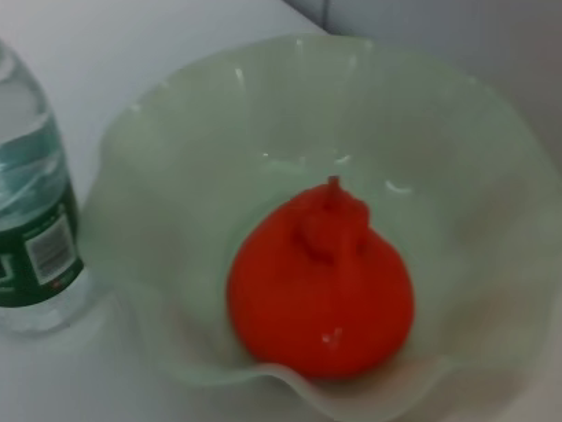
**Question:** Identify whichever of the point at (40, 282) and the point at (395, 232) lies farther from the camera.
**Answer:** the point at (395, 232)

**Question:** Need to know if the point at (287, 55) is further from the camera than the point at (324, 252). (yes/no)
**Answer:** yes

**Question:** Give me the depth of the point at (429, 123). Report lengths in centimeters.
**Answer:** 43.1 centimetres

